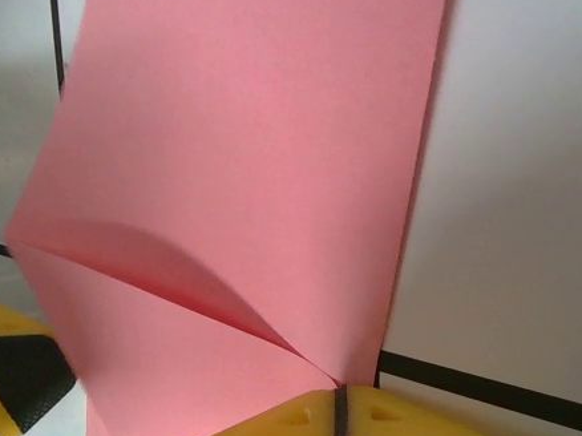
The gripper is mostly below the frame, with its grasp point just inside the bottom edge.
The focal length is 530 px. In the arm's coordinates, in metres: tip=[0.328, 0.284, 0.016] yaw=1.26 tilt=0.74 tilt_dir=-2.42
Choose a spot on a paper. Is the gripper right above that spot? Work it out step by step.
Paper: at (251, 100)
Spot straight below the gripper: (353, 411)
Error right in the image ~ -0.021 m
Error up in the image ~ 0.057 m
Image right, in the arm's axes = (cos(yaw), sin(yaw)) = (cos(1.26), sin(1.26)) = (0.306, 0.952)
Image up, in the arm's axes = (-sin(yaw), cos(yaw)) = (-0.952, 0.306)
Move = error right * image right + error up * image up = -0.021 * (0.306, 0.952) + 0.057 * (-0.952, 0.306) = (-0.061, -0.003) m
Target = tip + move = (0.328, 0.284) + (-0.061, -0.003) = (0.267, 0.281) m
Distance to move = sqrt((-0.061)**2 + (-0.003)**2) = 0.061 m
Lined up (within 0.02 m)? 0.061 >= 0.02, so no
